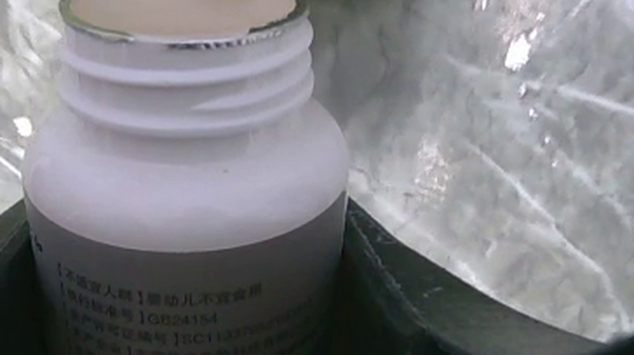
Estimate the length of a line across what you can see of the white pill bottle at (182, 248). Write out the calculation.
Real span ≈ 4.4 cm
Opposite edges: (34, 242), (339, 255)
Span in the image = √((339 - 34)² + (255 - 242)²) = 305 px
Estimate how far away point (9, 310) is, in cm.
9.6
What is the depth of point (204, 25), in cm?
9.3
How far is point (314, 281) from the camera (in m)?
0.098
